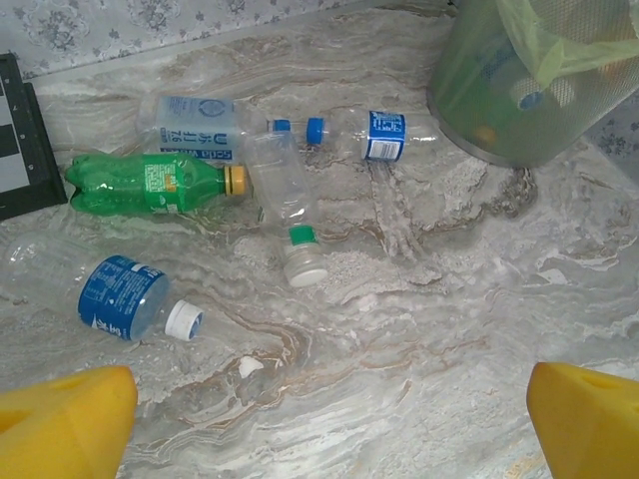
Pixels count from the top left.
Comparing the blue-printed label at <201, 121> with the spot at pixel <98, 49>, the object at greater depth is the spot at pixel <98, 49>.
Relative to the camera, the spot at pixel <306, 293> sits at a depth of forty centimetres.
From where the picture was taken, the spot at pixel <43, 151> is about thirty-eight centimetres away.
The estimated depth of the spot at pixel <412, 327> from the camera is forty centimetres.
